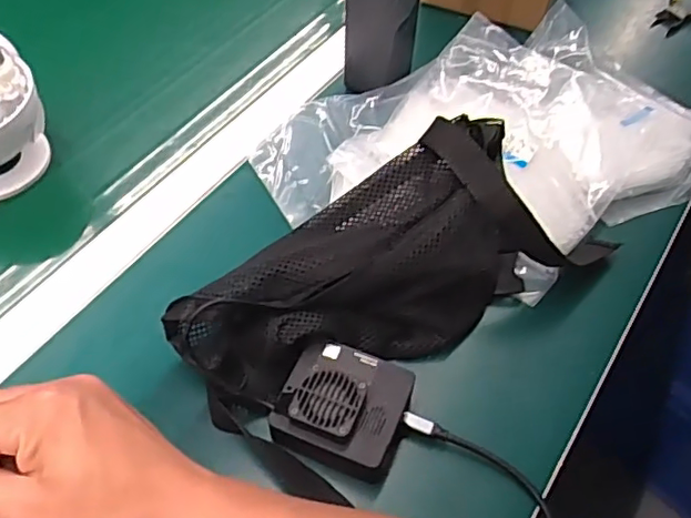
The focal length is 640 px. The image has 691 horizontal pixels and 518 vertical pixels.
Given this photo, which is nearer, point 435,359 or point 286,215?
point 435,359

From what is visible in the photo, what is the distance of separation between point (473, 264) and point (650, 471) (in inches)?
30.45

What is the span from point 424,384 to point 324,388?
92 millimetres

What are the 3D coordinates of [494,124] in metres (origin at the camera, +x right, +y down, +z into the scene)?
(0.116, -0.104, 0.504)

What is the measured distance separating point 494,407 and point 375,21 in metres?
0.335

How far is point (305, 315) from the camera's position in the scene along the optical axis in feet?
1.369

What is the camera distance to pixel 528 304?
1.577 feet

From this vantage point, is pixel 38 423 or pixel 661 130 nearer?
pixel 38 423

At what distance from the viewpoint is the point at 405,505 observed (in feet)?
1.317

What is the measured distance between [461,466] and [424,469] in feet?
0.080

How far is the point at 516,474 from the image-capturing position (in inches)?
15.75

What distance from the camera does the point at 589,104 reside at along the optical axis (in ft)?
1.848

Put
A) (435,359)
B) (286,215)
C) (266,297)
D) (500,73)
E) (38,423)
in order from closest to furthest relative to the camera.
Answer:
1. (38,423)
2. (266,297)
3. (435,359)
4. (286,215)
5. (500,73)

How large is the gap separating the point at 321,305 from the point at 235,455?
115 millimetres

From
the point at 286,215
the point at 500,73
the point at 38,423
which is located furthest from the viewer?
the point at 500,73

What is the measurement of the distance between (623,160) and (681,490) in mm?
717

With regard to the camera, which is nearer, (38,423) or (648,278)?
(38,423)

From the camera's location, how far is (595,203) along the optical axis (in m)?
0.513

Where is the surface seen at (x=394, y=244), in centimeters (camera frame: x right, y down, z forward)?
(3.2, -0.9, 41.9)

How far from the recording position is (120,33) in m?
0.721

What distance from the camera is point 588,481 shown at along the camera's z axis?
3.258ft

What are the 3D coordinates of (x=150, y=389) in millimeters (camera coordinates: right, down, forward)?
(-136, 91, 445)

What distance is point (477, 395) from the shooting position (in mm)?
446
